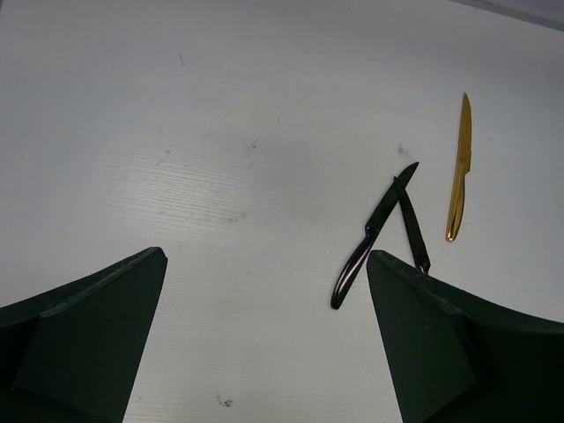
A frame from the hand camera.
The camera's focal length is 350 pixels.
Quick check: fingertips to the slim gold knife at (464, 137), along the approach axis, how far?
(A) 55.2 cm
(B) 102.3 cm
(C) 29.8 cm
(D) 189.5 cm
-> C
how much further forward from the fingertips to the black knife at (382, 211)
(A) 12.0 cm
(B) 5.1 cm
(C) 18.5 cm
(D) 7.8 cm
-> C
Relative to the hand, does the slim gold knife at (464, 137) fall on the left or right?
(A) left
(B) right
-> B
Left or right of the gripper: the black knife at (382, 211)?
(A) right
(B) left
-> A
